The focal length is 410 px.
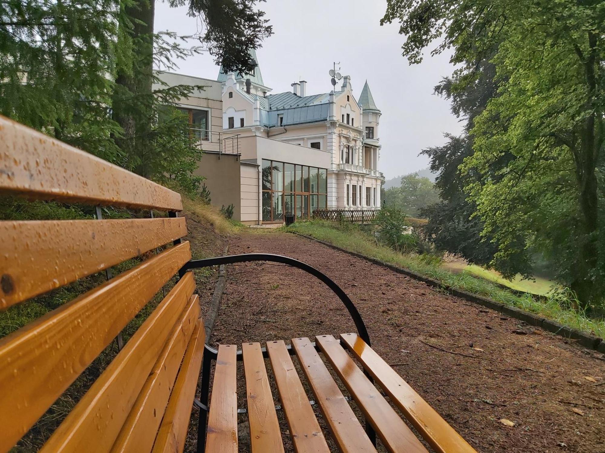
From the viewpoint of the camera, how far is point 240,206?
21688mm

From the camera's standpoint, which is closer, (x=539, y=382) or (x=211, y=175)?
(x=539, y=382)

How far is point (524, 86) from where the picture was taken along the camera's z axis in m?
11.5

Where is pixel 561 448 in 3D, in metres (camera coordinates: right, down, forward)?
(1.36, 1.16, 2.12)

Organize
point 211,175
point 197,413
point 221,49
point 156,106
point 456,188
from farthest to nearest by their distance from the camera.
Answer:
point 456,188 > point 211,175 > point 221,49 > point 156,106 > point 197,413

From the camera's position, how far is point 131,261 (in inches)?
158

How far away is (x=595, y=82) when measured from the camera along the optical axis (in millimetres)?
9766

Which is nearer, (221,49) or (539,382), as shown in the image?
(539,382)

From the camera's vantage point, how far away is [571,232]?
465 inches

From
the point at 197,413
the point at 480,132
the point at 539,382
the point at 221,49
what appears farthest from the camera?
the point at 480,132

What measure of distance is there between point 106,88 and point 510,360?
14.1 feet

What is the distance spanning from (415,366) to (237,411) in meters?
2.06

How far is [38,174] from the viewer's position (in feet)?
1.93

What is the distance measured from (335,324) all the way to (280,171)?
2226 centimetres

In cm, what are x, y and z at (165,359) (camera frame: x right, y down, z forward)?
(-41, 40, 123)

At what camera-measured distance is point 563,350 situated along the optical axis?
361 centimetres

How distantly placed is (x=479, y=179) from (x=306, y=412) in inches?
762

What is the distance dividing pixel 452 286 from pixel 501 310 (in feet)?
3.54

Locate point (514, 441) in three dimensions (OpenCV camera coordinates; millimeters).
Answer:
(1134, 1152, 2172)

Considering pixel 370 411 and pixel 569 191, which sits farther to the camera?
pixel 569 191

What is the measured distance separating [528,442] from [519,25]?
968cm

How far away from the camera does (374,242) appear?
1462cm

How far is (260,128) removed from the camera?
36.0m
